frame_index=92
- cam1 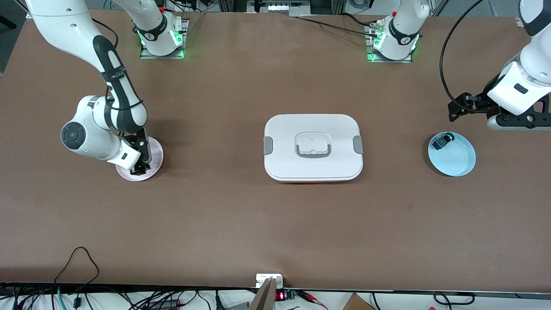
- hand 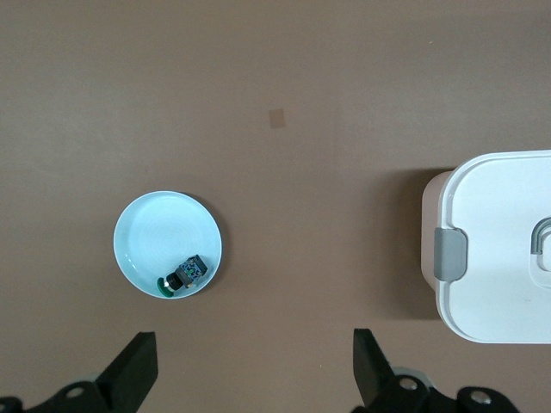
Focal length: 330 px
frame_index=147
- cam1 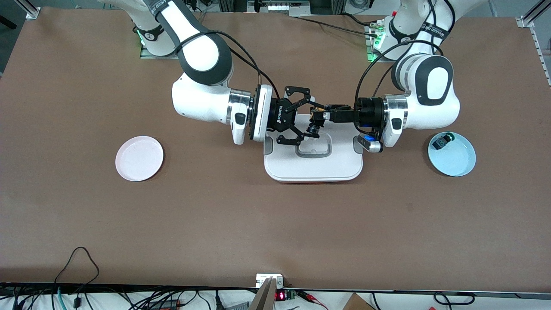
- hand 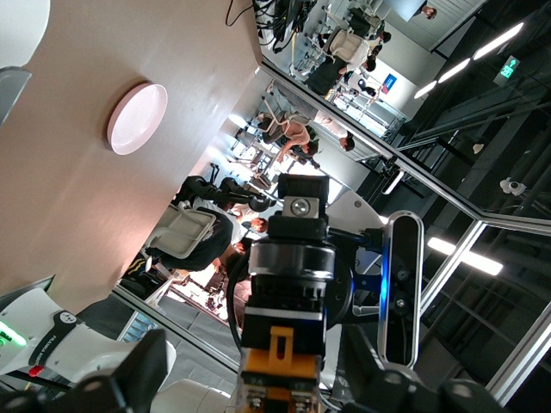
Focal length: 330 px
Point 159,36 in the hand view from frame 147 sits 0.65 metres from the camera.
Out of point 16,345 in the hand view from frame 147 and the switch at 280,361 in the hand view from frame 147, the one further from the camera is point 16,345 in the hand view from frame 147.
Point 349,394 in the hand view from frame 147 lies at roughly 0.28 metres from the camera.
